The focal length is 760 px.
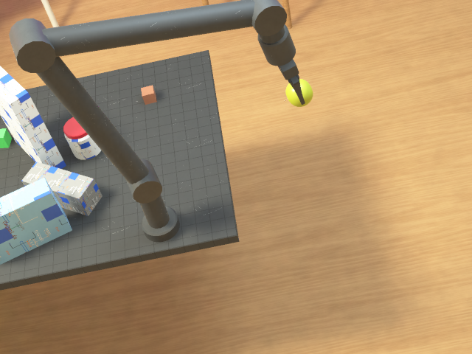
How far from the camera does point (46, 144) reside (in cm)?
202.6

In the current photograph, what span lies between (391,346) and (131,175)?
107.5 cm

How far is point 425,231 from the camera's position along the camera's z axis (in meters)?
2.565

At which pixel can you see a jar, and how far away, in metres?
(80,141), 2.050 metres

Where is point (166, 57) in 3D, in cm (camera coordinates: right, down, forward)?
(-31.1, -53.4, 338.0)

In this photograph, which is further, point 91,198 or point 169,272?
point 169,272

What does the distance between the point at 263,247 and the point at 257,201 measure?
0.205 meters

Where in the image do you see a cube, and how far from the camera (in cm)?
[148, 94], 219.1 cm

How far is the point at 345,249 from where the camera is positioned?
257.2 cm

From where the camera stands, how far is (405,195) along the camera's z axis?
267.3 cm

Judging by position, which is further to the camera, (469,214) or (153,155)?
(469,214)

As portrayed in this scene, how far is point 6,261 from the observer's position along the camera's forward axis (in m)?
1.927

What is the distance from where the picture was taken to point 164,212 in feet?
6.070

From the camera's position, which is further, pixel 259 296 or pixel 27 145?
pixel 259 296

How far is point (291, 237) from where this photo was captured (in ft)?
8.664

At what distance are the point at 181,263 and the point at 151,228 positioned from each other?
79.7 centimetres

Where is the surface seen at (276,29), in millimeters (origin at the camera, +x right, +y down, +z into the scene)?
(83, -298, 1534)

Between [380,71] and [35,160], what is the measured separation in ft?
5.103

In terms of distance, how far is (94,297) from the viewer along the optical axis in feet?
8.599
